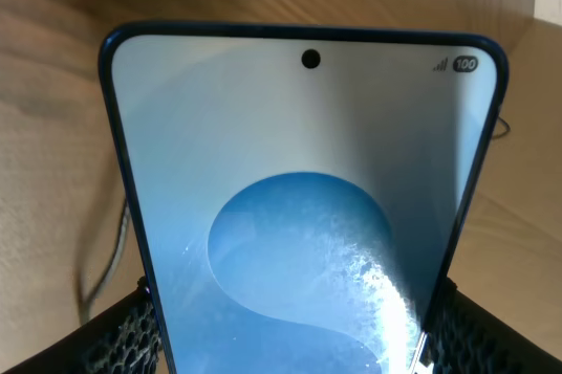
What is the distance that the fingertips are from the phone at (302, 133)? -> The gap is 0.05 m.
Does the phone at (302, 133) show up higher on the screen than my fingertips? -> Yes.
